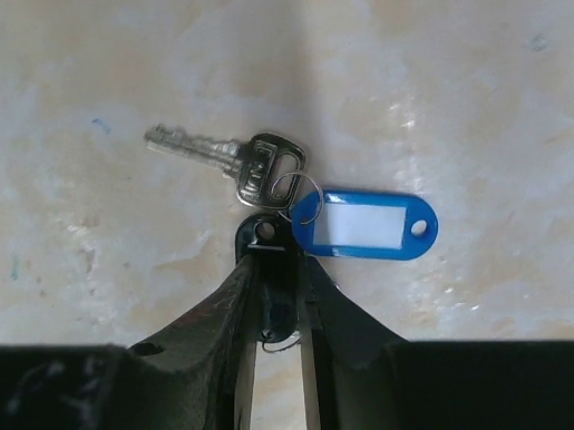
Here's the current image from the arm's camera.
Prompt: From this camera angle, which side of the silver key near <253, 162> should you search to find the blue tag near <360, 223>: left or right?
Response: right

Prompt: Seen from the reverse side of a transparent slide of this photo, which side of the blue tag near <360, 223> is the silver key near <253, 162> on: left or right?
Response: right

